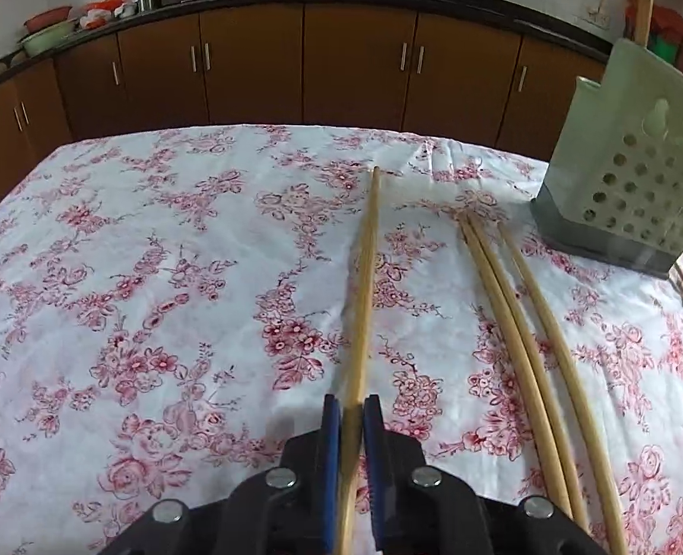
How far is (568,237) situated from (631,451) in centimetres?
13.8

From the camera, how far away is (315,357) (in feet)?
0.467

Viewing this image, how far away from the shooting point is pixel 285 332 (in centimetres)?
15.1

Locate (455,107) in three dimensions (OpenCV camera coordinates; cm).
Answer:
(41.5, -64.2, 121.0)

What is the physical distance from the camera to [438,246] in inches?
7.78

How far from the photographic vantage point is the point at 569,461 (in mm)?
108

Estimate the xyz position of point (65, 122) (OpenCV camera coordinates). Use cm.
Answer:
(-128.8, -77.7, 123.8)

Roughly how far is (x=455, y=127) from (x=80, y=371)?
1408mm

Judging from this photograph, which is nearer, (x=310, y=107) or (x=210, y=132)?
(x=210, y=132)

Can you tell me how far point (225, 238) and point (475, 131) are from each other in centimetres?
133.6

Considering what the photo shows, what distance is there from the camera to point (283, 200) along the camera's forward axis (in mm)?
220

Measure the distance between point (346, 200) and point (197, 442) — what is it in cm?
16.1

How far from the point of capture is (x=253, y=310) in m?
0.158

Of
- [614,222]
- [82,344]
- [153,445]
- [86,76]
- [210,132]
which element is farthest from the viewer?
[86,76]

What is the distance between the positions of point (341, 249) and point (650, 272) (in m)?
0.232

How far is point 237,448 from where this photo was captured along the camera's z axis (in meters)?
0.114

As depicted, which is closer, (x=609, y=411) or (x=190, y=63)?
(x=609, y=411)

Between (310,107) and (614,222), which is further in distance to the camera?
(310,107)

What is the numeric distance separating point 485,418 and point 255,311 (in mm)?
106

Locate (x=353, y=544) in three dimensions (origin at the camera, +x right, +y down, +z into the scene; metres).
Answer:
(0.003, 0.083, 0.092)

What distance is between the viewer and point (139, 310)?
0.506ft

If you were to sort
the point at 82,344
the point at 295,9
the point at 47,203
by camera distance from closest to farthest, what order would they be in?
1. the point at 82,344
2. the point at 47,203
3. the point at 295,9

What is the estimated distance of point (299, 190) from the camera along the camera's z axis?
0.230 m
